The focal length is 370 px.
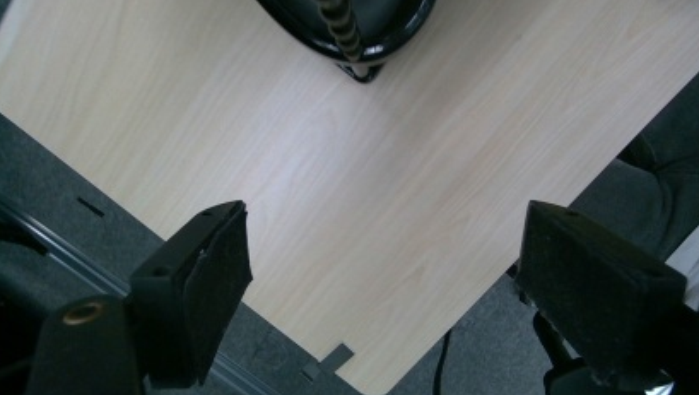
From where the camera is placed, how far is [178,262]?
68 mm

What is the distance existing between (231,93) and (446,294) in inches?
12.58

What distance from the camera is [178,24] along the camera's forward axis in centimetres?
38.1

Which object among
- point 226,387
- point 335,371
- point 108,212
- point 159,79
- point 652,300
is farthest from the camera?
point 226,387

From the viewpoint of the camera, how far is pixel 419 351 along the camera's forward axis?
0.427 meters

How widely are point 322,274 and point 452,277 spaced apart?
0.144 m

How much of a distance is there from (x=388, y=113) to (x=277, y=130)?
0.387 ft

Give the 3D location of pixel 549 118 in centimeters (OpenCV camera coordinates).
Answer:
(19.8, -7.8, 36.8)

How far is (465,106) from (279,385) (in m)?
1.182

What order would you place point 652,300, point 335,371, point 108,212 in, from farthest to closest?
point 108,212, point 335,371, point 652,300

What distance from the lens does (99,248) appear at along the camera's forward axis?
1186 millimetres

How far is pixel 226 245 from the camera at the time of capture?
8.5 cm

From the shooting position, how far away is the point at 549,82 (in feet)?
1.186

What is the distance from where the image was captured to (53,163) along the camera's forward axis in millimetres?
1145

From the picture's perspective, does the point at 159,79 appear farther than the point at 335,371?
No

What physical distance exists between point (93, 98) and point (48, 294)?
1.193m

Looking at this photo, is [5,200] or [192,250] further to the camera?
[5,200]

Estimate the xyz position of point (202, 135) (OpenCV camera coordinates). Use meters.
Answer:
(-0.160, -0.067, 0.401)

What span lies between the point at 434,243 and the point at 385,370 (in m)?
0.165

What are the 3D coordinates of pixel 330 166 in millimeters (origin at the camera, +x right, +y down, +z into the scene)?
(-20, -33, 396)

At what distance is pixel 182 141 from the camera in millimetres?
404

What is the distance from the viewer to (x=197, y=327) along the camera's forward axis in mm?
71
